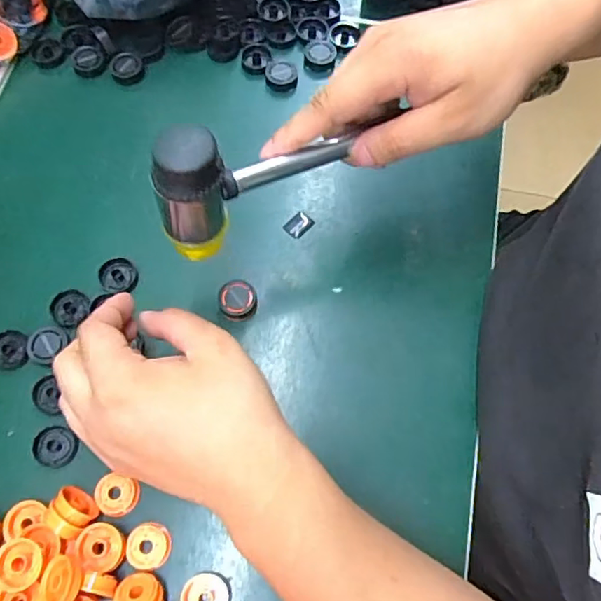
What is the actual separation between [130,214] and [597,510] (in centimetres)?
34.6

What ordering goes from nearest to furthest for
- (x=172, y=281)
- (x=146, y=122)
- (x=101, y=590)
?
(x=101, y=590) → (x=172, y=281) → (x=146, y=122)

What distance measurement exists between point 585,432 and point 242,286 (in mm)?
220

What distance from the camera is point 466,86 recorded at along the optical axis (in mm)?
268

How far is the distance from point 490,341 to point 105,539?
267mm

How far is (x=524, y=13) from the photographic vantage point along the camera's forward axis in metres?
0.274

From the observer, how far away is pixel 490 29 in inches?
10.58

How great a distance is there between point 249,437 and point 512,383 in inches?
6.90

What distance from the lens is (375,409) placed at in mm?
361

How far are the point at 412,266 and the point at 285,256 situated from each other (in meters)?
0.091

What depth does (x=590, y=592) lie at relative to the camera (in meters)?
0.244

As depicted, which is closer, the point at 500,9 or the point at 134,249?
the point at 500,9

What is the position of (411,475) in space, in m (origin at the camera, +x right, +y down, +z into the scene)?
(0.068, 0.108, 0.341)

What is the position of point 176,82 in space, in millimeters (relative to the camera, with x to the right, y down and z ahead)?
(-101, -177, 449)

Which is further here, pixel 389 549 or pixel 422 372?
pixel 422 372

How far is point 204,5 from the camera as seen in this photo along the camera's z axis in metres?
0.459

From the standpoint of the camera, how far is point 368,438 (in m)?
0.352

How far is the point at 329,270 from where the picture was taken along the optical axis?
1.289ft

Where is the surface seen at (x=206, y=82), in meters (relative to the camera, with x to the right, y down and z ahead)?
(-0.077, -0.178, 0.451)

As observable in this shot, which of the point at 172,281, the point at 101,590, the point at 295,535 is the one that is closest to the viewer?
the point at 295,535

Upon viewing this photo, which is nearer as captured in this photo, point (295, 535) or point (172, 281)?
point (295, 535)

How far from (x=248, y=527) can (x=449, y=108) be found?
0.734 feet

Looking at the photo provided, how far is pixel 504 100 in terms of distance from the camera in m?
0.277
